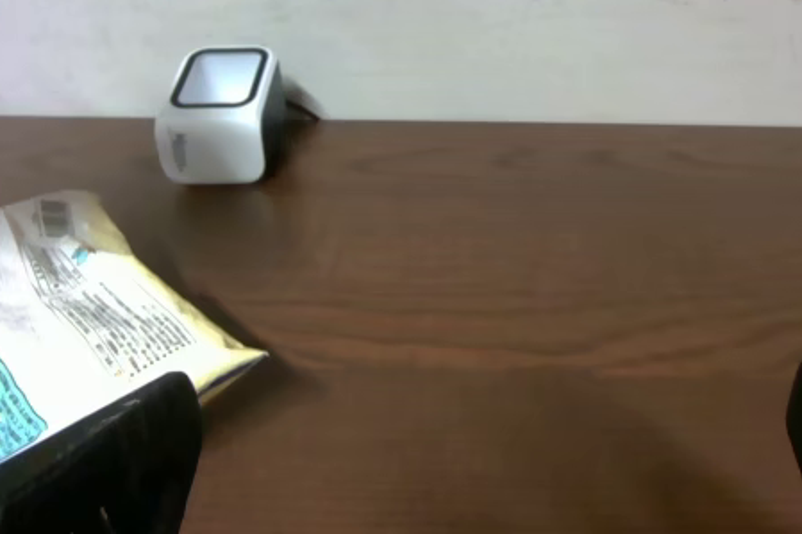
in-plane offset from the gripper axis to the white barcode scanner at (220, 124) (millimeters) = 214 to the left, 59 down
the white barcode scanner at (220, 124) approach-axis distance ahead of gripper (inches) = 14.9
